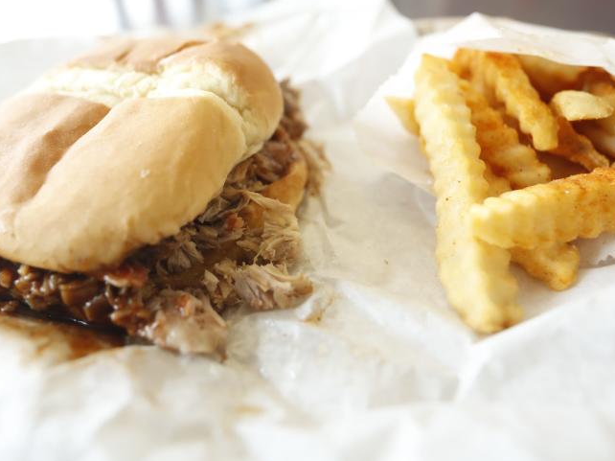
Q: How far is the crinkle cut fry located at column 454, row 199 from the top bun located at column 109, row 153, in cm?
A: Somewhere around 9.9 centimeters.
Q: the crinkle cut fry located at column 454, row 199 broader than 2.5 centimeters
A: No
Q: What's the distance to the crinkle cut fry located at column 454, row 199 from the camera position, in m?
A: 0.176 meters.
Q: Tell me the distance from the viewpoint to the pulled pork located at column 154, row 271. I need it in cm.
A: Maybe 17.5 centimeters.
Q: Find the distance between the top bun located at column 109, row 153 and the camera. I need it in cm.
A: The depth is 17.2 centimeters.
